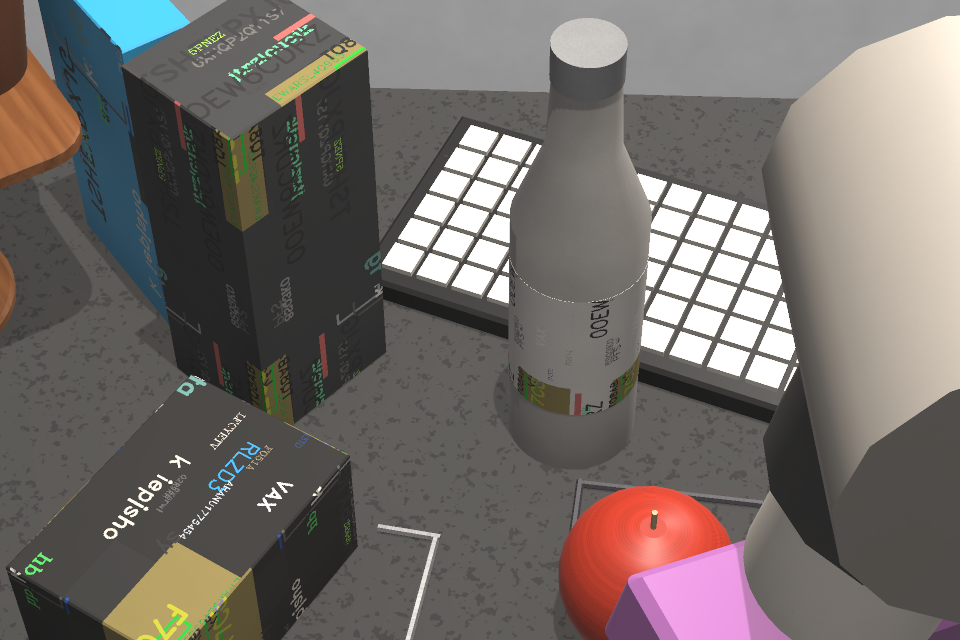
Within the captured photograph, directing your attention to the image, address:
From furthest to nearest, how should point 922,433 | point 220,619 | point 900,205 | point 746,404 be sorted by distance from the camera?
point 746,404 > point 220,619 > point 900,205 > point 922,433

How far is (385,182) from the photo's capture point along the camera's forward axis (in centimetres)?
102.8

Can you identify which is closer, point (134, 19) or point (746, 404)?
point (134, 19)

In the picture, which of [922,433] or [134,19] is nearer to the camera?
[922,433]

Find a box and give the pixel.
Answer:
[262, 201]

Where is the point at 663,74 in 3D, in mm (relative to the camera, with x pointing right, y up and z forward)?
(145, 194, 1528)

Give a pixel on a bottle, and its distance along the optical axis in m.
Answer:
[578, 263], 0.796 m

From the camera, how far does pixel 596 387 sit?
85.7cm

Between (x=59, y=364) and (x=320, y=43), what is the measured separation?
239mm

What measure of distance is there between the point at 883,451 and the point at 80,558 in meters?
0.436

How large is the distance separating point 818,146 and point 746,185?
0.534m

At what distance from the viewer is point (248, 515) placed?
799 millimetres

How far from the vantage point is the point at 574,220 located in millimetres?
787

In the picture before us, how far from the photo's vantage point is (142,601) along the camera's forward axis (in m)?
0.771

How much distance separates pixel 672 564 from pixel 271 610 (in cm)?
28.4

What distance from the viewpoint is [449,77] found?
1.540m

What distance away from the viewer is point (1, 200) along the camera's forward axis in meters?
1.020

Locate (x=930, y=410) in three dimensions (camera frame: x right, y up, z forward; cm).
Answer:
(9.9, -2.0, 42.5)

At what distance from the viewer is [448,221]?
0.988 meters
